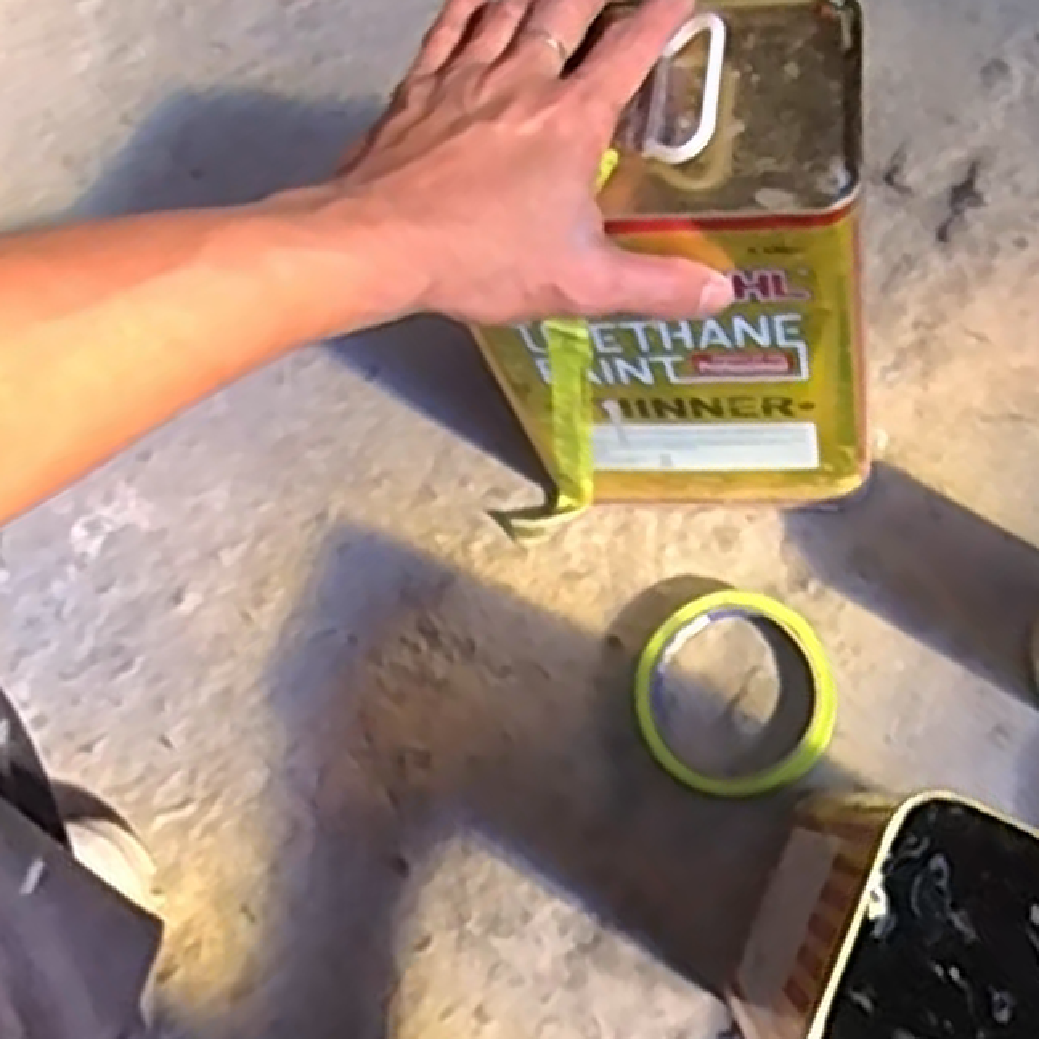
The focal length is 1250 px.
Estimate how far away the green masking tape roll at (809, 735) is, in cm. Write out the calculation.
Opposite edges: (730, 587), (730, 798)
True size ~ 10.0 cm
Size in pixels = 798 - 587 = 211 px
Distance = focal length * true size / size in pixels = 1250 * 10.0 / 211 = 59.2 cm
